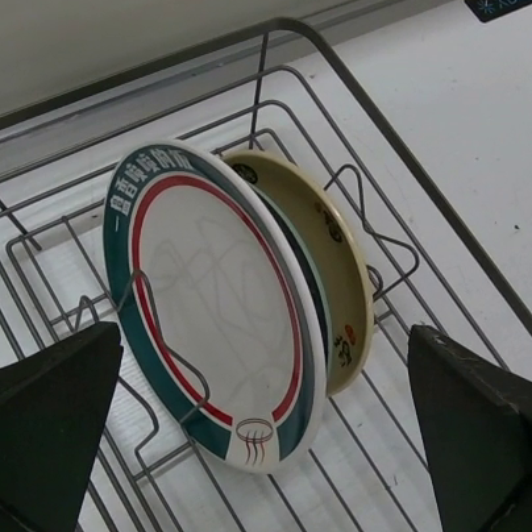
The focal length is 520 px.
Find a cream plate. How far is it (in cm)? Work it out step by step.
Position in the image: (331, 254)
Opposite edges: (269, 153), (363, 365)
Span in pixels = √((363 − 269)² + (365 − 153)²) = 232 px
True span ≈ 11.9 cm
Depth = focal length × true span ÷ span in pixels = 520 × 11.9 ÷ 232 = 26.7 cm
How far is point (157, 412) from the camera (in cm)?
34.3
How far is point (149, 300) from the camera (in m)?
0.318
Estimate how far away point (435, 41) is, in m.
0.504
